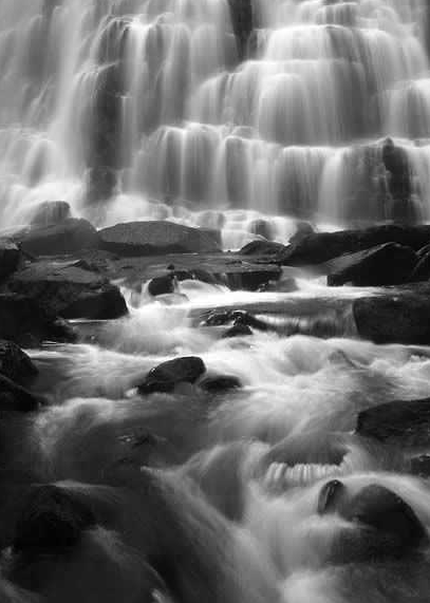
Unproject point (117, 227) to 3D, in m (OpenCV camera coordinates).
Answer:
(-2.48, -1.89, 17.17)

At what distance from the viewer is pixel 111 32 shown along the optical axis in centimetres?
2797

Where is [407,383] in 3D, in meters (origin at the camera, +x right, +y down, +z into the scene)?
(2.05, 0.88, 7.19)

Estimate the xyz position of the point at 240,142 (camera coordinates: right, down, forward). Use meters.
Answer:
(0.83, -5.24, 22.04)

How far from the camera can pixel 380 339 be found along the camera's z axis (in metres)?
8.56

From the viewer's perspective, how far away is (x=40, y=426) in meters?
6.17

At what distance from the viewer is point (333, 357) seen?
802 cm

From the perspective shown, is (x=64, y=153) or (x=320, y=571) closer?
(x=320, y=571)

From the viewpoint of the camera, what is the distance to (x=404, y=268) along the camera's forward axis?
11.8 metres

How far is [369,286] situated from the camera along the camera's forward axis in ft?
39.1

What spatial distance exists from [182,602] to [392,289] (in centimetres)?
827

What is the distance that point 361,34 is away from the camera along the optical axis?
2558 centimetres

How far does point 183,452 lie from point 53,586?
207cm

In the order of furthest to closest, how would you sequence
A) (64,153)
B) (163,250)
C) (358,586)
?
1. (64,153)
2. (163,250)
3. (358,586)

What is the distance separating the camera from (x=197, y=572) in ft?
13.5

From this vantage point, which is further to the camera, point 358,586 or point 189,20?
point 189,20

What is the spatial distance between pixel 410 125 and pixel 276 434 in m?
19.7

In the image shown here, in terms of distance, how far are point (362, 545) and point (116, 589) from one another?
149 cm

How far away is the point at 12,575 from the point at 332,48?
80.2ft

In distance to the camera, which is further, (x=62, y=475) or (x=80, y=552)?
(x=62, y=475)

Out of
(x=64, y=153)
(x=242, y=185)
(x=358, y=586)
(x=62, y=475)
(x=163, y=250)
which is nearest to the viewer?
(x=358, y=586)

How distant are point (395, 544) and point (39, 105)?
89.9 ft

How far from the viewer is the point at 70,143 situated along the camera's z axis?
1005 inches
